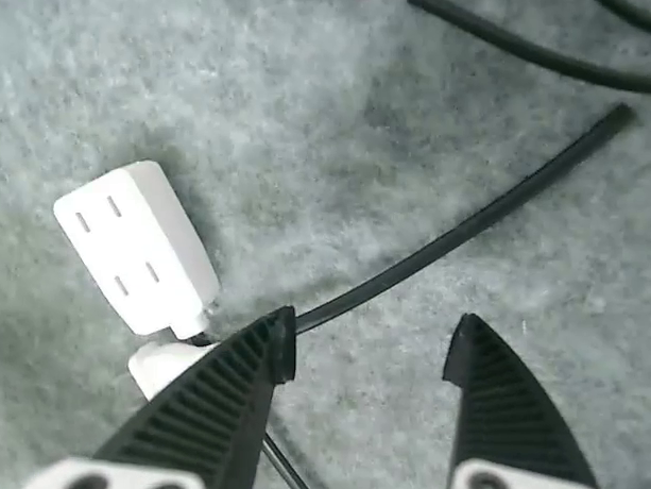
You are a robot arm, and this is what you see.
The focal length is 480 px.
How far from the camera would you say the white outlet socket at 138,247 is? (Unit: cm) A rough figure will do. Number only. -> 15
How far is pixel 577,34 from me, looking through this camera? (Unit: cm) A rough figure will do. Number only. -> 13
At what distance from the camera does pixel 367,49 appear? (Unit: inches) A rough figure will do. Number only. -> 5
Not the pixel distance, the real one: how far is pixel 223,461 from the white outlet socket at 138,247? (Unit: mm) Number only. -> 87
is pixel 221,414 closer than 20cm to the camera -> Yes
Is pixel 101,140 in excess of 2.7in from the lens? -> Yes
